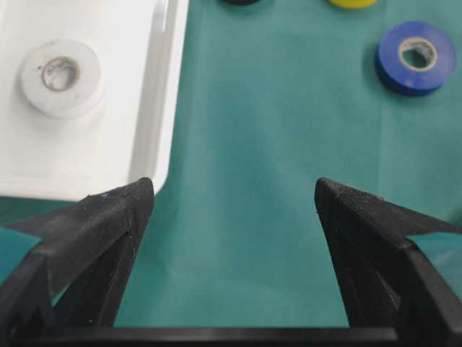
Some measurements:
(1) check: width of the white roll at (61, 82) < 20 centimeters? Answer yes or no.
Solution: yes
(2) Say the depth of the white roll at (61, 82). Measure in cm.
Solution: approximately 45.1 centimeters
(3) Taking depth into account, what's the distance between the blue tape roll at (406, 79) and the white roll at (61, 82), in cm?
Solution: approximately 33.7 centimeters
